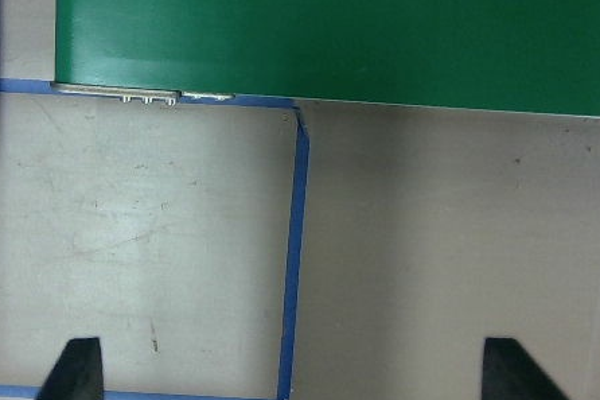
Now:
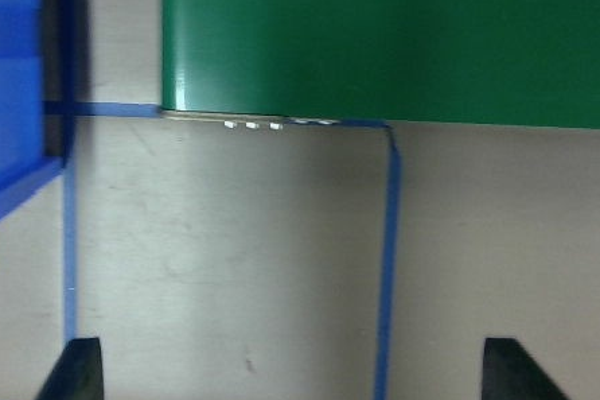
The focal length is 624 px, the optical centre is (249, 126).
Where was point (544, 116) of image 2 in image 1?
[434, 98]
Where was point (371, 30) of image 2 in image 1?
[265, 8]
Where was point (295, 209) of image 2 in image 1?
[202, 189]
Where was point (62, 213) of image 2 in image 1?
out of view
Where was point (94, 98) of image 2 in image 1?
[4, 75]
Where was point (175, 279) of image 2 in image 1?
[82, 257]
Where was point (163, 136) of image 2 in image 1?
[71, 114]
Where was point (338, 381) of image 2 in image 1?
[244, 363]
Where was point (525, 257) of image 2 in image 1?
[429, 242]
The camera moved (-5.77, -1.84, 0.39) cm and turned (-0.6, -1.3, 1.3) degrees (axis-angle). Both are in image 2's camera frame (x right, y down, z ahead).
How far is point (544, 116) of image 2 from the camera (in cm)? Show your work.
In image 1: (434, 98)
Lens distortion: small
With the camera's turn undone = (434, 98) rotated by (0.6, 1.3, -1.3) degrees = (449, 87)
Parallax in x = 449 - 544 = -95 px
Pixels from centre = 449 - 249 = 200 px
Depth = (focal length · move right - pixels from centre · move ahead) / parallax = (624 · (-5.77) - 200 · 0.39) / (-95) = (-3600.48 - 78) / (-95) = -3678.48 / (-95) = 38.7 cm
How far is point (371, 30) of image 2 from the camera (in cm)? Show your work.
In image 1: (265, 8)
Lens distortion: small
With the camera's turn undone = (265, 8) rotated by (0.6, 1.3, -1.3) degrees = (276, 1)
Parallax in x = 276 - 371 = -95 px
Pixels from centre = 276 - 249 = 27 px
Depth = (focal length · move right - pixels from centre · move ahead) / parallax = (624 · (-5.77) - 27 · 0.39) / (-95) = (-3600.48 - 10.53) / (-95) = -3611.01 / (-95) = 38.0 cm
